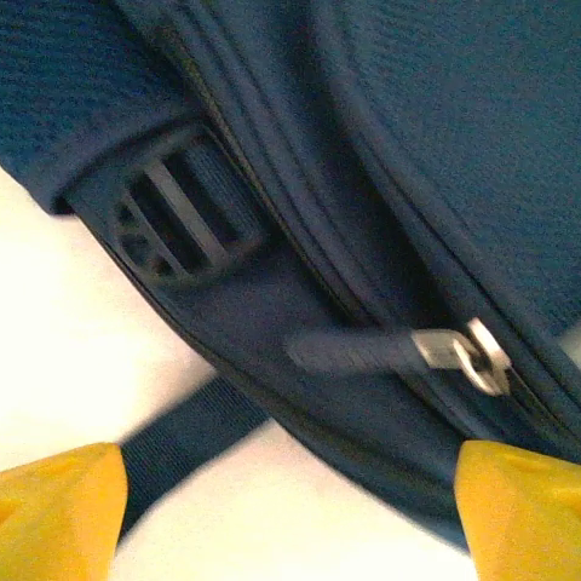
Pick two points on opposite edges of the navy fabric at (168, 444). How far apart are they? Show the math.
Physical span ≈ 2.1 cm
Edge pixels: (150, 422), (191, 472)
Apparent span = √((191 - 150)² + (472 - 422)²) = 65 px
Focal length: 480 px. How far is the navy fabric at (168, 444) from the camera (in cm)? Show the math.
Depth = focal length × physical span / apparent span = 480 × 2.1 / 65 = 15.5 cm
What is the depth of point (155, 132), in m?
0.106
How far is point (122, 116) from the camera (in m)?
0.104
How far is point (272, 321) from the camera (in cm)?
11.2
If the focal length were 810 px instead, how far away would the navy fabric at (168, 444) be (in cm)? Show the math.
Depth = focal length × physical span / apparent span = 810 × 2.1 / 65 = 26.2 cm
